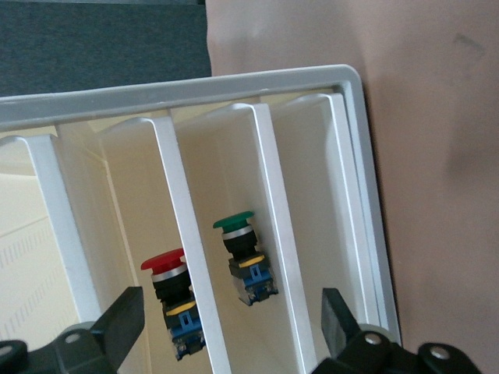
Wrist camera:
How much space is there between your fingertips and the red-capped button @ (168, 291)? Reply in plain English. Answer: Distance from the fingertips to the red-capped button @ (168, 291): 3.5 in.
How much further along its pointing direction must the tool tip go to reach the level of the green-capped button @ (241, 252)? Reply in plain English. Answer: The gripper's remaining advance to be level with the green-capped button @ (241, 252) is 4.0 in.
